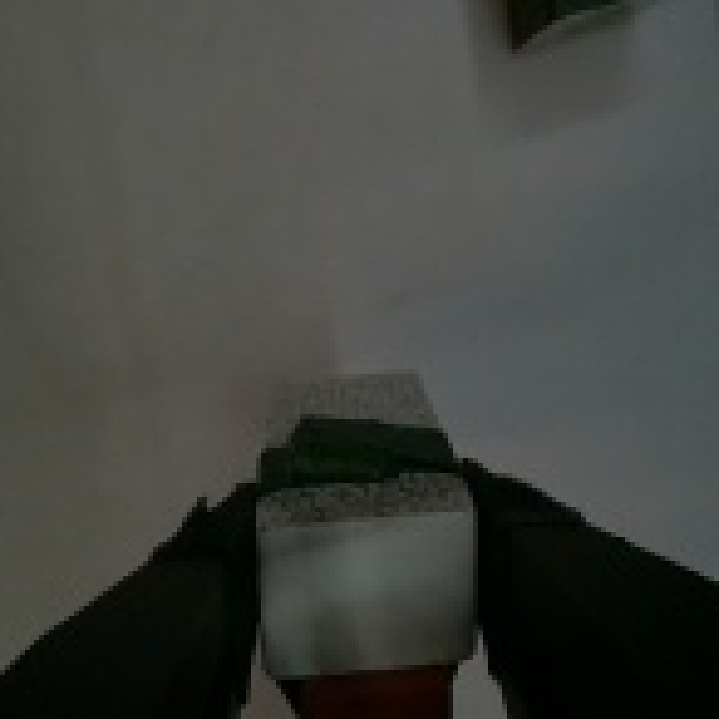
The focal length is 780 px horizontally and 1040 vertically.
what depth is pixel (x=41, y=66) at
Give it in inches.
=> 8.8 in
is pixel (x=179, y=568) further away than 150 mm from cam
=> no
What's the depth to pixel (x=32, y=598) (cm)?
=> 23.6 cm
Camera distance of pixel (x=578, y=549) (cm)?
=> 10.7 cm
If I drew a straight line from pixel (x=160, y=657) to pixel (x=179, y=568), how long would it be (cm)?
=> 2.1 cm
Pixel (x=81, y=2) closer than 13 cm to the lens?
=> no
